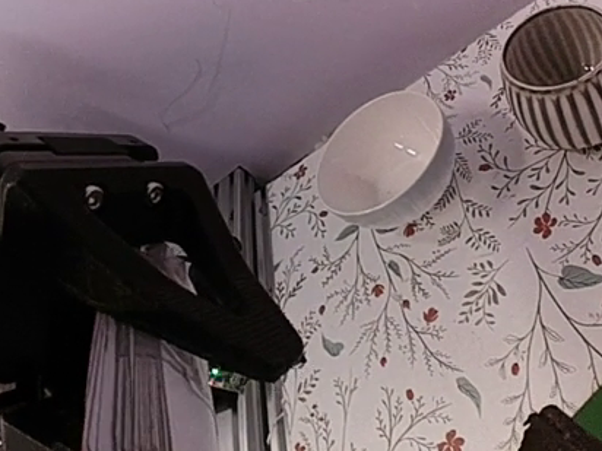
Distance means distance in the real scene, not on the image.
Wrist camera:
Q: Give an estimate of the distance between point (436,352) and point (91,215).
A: About 279 mm.
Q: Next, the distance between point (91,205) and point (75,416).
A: About 72 mm.
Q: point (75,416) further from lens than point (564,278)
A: No.
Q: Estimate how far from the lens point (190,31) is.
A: About 501 mm.
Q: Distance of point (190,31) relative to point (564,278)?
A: About 434 mm.
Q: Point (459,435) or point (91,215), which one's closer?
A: Point (91,215).
